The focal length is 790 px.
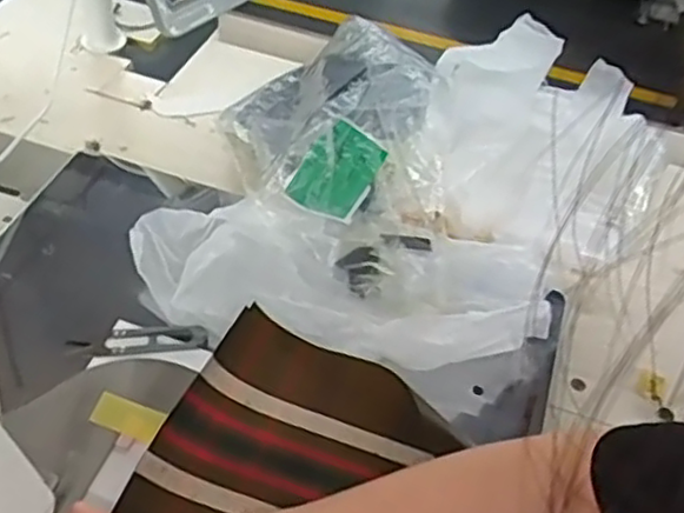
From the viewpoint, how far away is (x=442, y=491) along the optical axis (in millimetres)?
448

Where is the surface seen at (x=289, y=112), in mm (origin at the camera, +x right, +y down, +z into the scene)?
(-47, -128, 699)

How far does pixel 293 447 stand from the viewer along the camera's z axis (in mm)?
532

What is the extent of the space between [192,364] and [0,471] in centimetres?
30.1

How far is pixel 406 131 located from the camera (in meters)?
0.684

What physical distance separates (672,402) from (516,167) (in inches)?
9.41

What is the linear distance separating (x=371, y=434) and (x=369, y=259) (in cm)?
14.0

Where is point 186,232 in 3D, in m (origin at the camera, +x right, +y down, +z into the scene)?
(-0.122, -0.019, 0.615)

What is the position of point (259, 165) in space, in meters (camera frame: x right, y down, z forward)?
(-0.068, -0.076, 0.650)

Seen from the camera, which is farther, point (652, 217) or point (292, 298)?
point (652, 217)

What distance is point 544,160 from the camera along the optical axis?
28.26 inches

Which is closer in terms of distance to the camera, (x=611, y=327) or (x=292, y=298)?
(x=292, y=298)

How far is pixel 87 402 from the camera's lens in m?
0.539

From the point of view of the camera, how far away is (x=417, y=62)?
2.185ft

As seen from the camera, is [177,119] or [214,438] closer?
[214,438]

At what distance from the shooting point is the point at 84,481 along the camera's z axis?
504 millimetres

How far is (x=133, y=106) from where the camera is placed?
79.4 centimetres

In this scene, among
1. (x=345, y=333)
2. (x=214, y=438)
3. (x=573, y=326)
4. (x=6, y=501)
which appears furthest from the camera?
(x=573, y=326)

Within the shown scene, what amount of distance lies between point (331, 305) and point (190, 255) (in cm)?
11.4

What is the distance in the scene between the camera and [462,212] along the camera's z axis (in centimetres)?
70.7

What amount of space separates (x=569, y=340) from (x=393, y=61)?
0.272 metres

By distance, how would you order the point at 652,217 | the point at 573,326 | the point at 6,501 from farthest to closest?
the point at 652,217
the point at 573,326
the point at 6,501

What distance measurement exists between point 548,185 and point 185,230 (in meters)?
0.329
